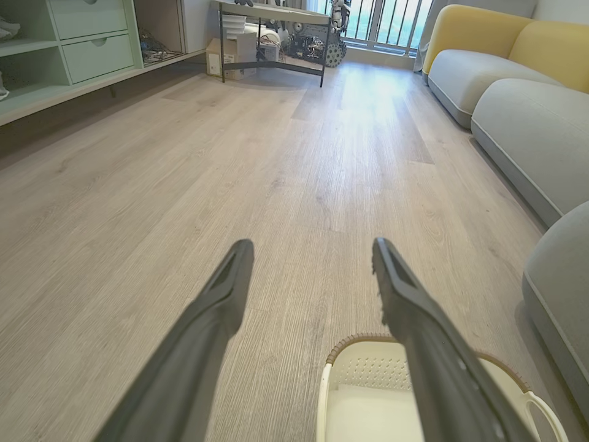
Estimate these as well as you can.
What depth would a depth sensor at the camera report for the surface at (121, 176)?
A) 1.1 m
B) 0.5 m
A)
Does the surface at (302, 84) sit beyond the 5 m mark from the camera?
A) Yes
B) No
B)
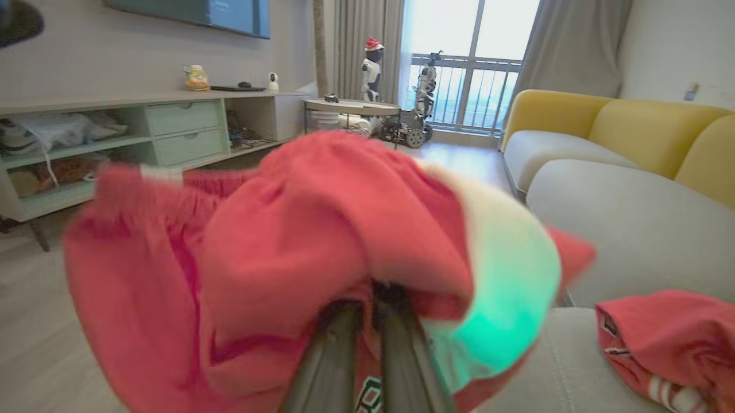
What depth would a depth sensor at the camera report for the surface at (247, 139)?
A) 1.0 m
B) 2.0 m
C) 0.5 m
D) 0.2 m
B)
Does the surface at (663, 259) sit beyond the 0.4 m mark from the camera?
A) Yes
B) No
A)
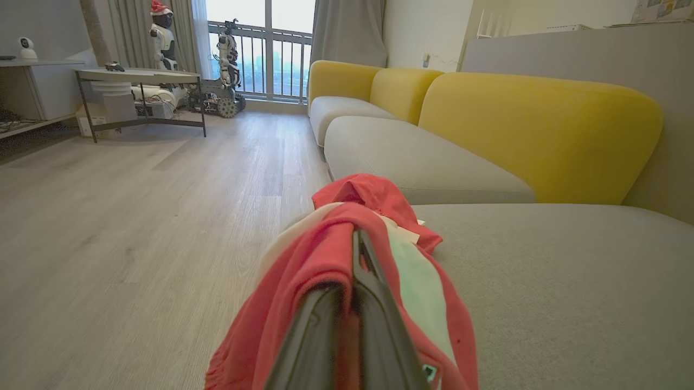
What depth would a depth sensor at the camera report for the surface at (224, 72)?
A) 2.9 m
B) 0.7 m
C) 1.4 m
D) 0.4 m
A)
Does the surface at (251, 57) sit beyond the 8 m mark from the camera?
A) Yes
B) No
B)
